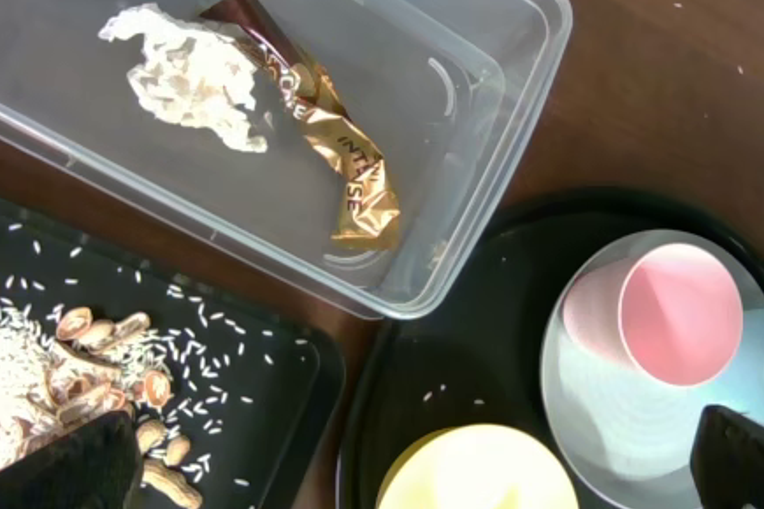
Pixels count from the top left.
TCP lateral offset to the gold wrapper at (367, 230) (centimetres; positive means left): 3.0
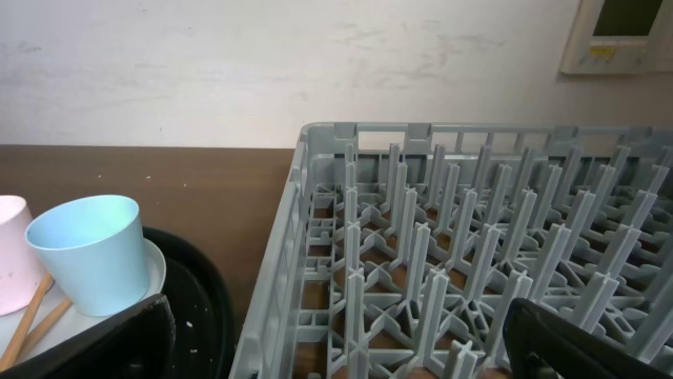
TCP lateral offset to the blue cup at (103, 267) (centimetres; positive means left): 17.9
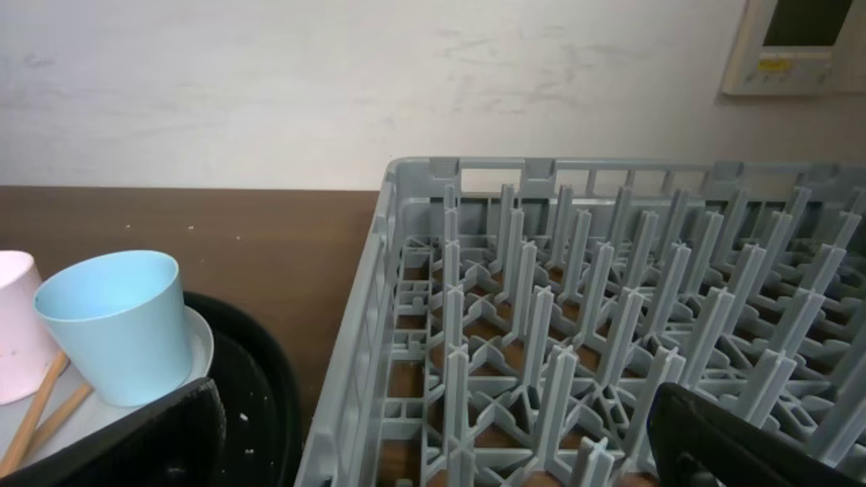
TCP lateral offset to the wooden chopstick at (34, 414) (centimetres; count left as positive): 22.9
